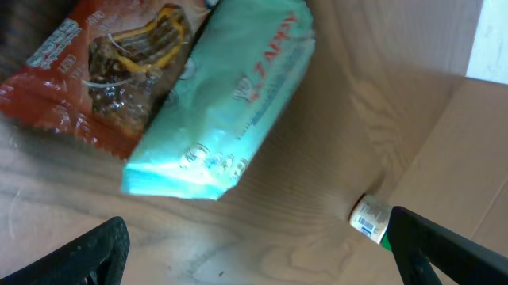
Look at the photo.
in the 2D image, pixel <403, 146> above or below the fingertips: above
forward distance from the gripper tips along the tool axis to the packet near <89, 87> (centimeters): 1.5
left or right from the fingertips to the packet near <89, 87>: left
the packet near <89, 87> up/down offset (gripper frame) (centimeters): up: 5.1
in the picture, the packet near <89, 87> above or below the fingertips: above
